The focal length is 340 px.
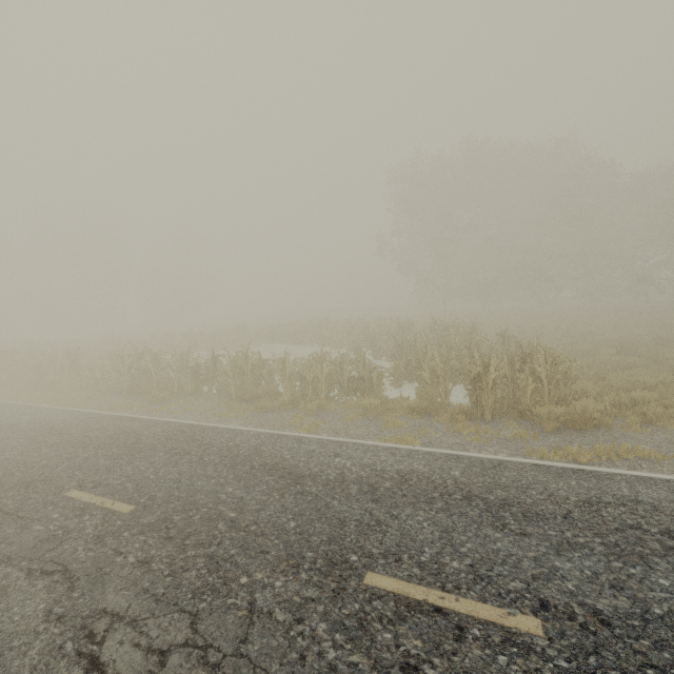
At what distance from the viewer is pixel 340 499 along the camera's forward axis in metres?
5.44

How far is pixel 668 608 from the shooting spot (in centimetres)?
329

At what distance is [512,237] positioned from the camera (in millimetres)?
34875

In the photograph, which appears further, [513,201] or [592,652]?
[513,201]

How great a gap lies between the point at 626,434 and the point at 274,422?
28.0ft

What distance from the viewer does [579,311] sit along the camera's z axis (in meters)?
30.1

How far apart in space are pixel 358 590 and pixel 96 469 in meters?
6.34

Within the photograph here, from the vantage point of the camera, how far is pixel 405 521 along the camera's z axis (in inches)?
189

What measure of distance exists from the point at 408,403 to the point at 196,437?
572 centimetres

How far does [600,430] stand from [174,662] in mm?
8910

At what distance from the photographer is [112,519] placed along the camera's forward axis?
536 cm

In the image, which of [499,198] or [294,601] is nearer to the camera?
[294,601]

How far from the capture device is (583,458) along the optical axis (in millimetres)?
6594

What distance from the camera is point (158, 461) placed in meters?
7.29

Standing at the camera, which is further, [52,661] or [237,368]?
[237,368]

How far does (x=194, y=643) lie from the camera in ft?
10.9

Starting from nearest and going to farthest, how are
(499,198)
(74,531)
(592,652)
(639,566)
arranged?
(592,652) → (639,566) → (74,531) → (499,198)

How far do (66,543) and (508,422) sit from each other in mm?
8888

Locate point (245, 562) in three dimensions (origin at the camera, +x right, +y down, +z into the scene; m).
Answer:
(-1.15, 2.86, 4.27)

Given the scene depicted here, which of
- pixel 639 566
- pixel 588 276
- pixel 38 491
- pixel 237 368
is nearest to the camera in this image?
pixel 639 566

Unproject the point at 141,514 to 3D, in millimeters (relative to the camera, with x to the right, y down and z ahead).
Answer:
(-3150, 2861, 5434)

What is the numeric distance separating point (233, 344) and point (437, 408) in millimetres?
21244
